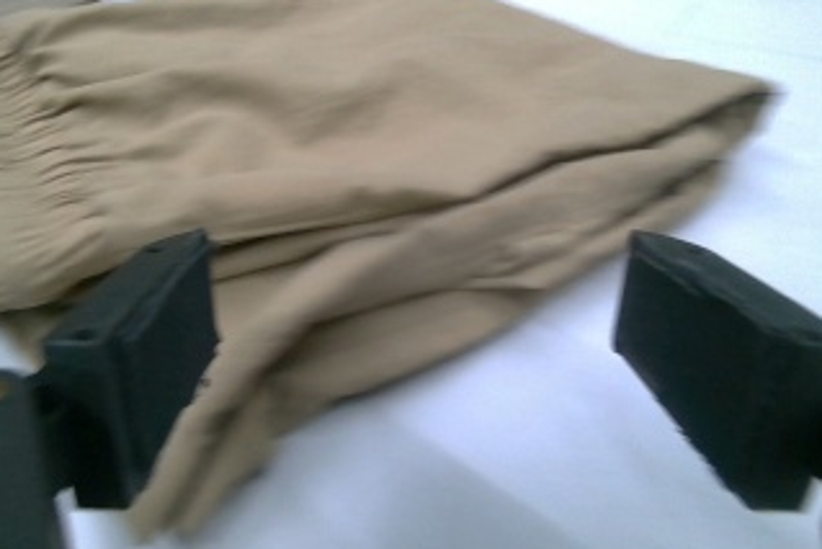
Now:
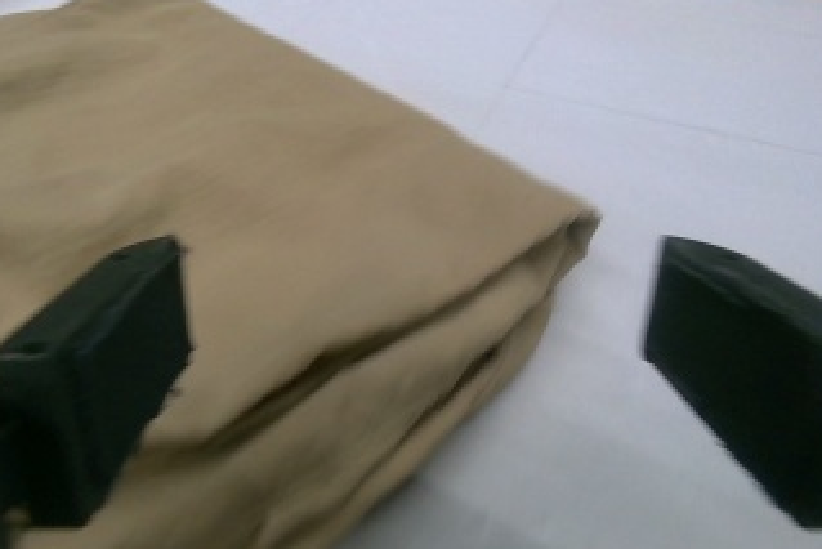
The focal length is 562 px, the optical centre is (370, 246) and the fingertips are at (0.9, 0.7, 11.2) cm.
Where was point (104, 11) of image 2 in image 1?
out of view
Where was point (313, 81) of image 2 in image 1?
[502, 15]
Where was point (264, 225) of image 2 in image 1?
[469, 100]
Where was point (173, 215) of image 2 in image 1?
[401, 94]
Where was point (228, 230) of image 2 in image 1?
[439, 103]
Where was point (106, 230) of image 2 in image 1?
[352, 97]
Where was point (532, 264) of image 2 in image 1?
[714, 125]
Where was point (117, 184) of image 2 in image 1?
[354, 72]
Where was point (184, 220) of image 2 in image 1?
[409, 99]
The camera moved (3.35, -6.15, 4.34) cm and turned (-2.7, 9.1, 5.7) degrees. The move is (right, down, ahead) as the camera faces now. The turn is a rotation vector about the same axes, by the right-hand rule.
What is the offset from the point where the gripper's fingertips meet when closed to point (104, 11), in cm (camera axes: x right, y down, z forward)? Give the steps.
Same point in image 1: out of view, so can't triangulate
Depth ≈ 28.3 cm
Right of the camera ≈ -13.5 cm
Down from the camera ≈ -12.0 cm
From the fingertips = (right, down, depth) - fingertips = (-13.5, -12.0, 28.3) - (0.9, 0.7, 11.2) = (-14.4, -12.7, 17.1) cm
Is that point where the fingertips would close? no
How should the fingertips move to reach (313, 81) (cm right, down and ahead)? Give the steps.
Same point in image 1: (502, 15)
Lens distortion: small
With the camera's turn undone = (502, 15) rotated by (2.7, -9.1, -5.7) degrees = (388, -19)
Shift in y = -19 - 81 = -100 px
Pixels from centre = -19 - 246 = -265 px
Depth = (focal length · move down - pixels from centre · move ahead) / shift = (562 · (-6.15) - (-265) · 4.34) / (-100) = (-3456.3 - (-1150.1)) / (-100) = -2306.2 / (-100) = 23.1 cm
Right of the camera = (x - centre x) · depth / focal length = (313 - 370) · 23.1 / 562 = -2.3 cm
Down from the camera = (y - centre y) · depth / focal length = (81 - 246) · 23.1 / 562 = -6.8 cm
From the fingertips = (right, down, depth) - fingertips = (-2.3, -6.8, 23.1) - (0.9, 0.7, 11.2) = (-3.2, -7.5, 11.9) cm
Is that point where the fingertips would close? no
